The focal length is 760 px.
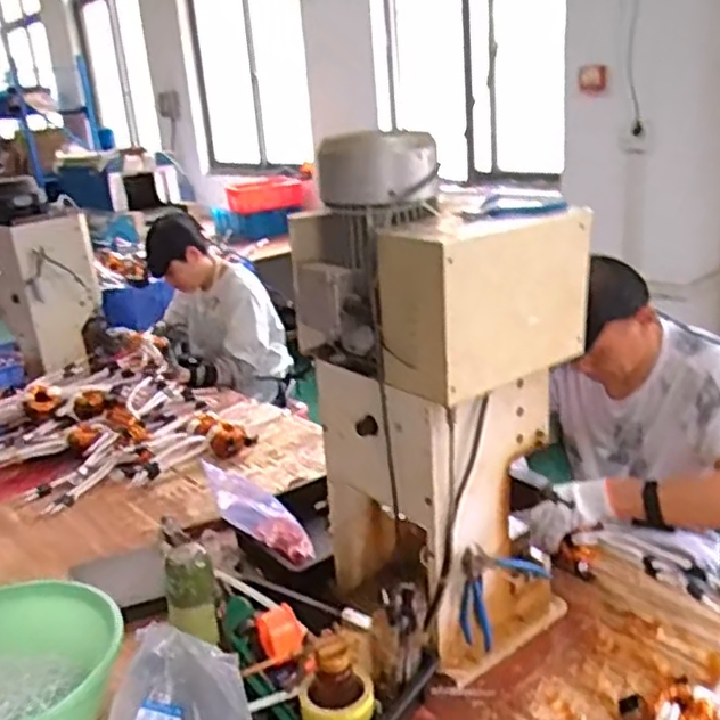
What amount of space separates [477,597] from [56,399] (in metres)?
1.21

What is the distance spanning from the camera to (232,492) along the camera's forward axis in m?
1.33

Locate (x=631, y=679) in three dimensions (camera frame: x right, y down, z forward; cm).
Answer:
(37.7, 44.4, 105.1)

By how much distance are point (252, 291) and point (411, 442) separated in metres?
1.38

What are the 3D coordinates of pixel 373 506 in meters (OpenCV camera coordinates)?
(0.021, 0.236, 1.223)

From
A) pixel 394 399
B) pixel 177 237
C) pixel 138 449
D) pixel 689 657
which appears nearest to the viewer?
pixel 394 399

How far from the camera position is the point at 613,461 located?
4.922 ft

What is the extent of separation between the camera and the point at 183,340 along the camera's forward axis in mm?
2615

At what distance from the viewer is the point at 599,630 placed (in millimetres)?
1138

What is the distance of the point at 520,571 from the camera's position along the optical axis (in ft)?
3.78

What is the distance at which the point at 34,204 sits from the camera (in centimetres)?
202.8

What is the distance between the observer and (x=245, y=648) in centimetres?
108.3

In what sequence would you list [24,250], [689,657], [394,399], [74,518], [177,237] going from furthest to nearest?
[177,237]
[24,250]
[74,518]
[689,657]
[394,399]

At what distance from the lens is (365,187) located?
97.8 centimetres

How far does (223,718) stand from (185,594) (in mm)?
156

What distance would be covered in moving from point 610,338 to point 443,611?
560mm

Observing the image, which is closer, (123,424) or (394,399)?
(394,399)

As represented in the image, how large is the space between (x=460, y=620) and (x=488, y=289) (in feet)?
1.55

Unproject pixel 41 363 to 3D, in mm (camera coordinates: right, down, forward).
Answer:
(-921, 12, 2191)

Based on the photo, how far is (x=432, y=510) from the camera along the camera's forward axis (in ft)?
3.26

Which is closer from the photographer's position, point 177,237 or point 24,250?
point 24,250

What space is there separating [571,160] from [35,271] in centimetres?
184.2

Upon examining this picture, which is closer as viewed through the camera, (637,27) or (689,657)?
(689,657)
